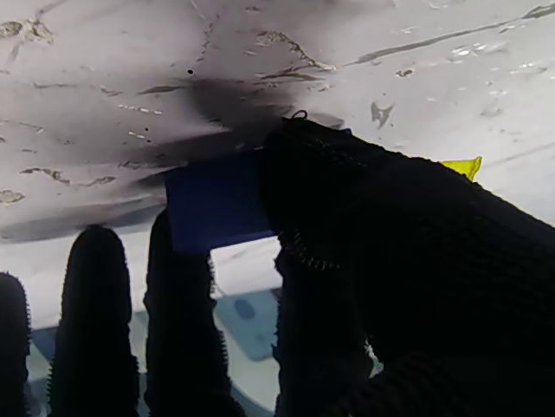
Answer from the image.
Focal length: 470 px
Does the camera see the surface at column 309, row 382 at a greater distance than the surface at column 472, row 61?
Yes

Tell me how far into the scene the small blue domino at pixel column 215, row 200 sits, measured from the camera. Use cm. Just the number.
10.8

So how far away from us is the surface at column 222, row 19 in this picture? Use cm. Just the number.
6.4

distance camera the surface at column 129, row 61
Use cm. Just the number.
6.7

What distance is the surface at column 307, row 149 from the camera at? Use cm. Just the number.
9.0

